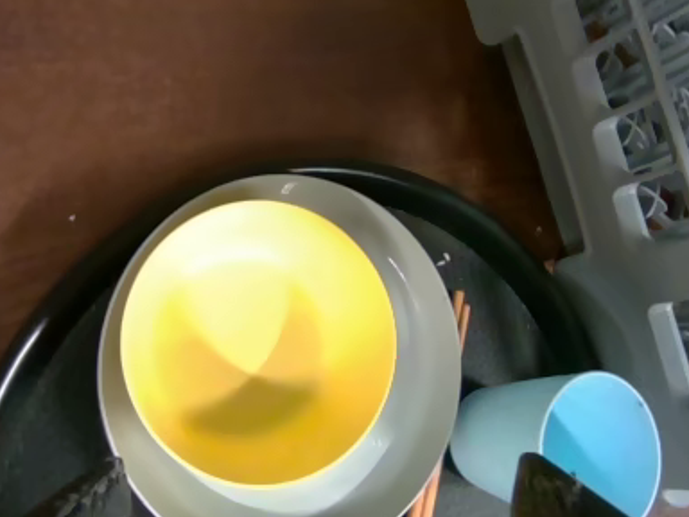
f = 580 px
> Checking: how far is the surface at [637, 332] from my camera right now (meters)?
0.355
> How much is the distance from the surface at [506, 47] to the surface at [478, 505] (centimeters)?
29.6
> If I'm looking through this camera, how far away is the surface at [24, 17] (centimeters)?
27.9
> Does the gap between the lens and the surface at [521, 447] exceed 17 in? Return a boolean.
False
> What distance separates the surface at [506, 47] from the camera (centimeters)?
40.3
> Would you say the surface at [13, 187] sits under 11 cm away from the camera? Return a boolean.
False
